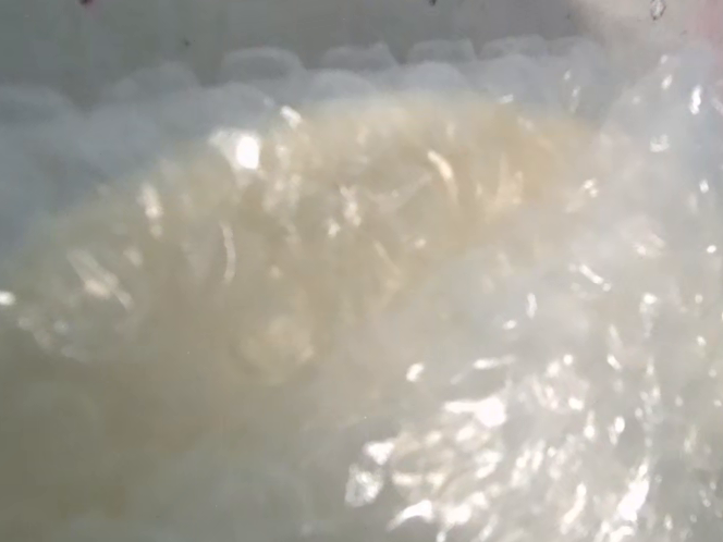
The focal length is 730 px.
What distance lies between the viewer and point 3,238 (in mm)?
79

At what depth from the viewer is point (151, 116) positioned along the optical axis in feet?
0.28

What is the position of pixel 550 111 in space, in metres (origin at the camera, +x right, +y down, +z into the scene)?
(0.028, -0.022, 0.104)

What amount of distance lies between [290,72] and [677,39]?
0.07 meters

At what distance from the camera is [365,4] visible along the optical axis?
96mm

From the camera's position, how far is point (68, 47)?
0.08 m

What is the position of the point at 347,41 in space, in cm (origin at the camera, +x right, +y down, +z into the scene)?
(-0.1, -2.6, 9.5)

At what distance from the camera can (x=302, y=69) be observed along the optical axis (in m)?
0.09

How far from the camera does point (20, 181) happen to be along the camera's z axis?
8.0cm

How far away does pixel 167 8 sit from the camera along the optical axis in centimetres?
8.7

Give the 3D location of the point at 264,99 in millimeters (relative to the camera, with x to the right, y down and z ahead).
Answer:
(-10, -18, 89)

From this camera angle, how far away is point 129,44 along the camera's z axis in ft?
0.28

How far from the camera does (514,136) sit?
10.1 cm
